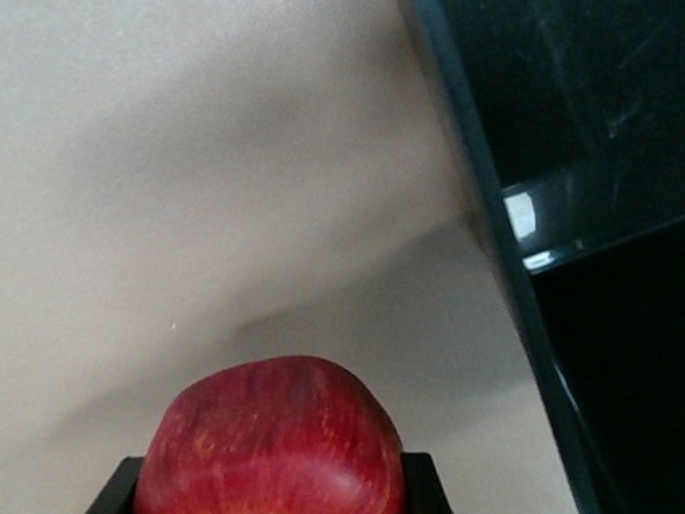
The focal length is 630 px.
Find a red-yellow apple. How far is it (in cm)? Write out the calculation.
Position in the image: (270, 492)
Edge pixels: (135, 492), (404, 492)
Apparent span = 404 - 135 = 269 px
Physical span ~ 5.7 cm
Distance from the camera = focal length * physical span / apparent span = 630 * 5.7 / 269 = 13.3 cm
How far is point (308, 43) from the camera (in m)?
0.181
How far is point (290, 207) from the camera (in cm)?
20.0
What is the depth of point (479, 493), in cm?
24.7
